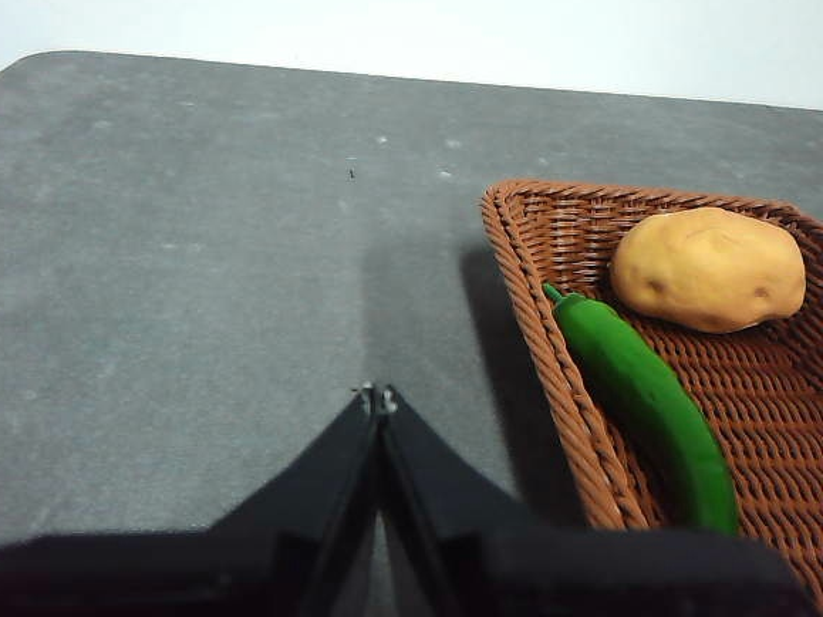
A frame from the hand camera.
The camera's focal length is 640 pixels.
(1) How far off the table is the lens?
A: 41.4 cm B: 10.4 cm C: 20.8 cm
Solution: C
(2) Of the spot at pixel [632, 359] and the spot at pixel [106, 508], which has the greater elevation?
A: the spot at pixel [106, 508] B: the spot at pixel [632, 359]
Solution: B
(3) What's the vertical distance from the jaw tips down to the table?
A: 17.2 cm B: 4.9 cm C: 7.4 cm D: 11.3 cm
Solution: D
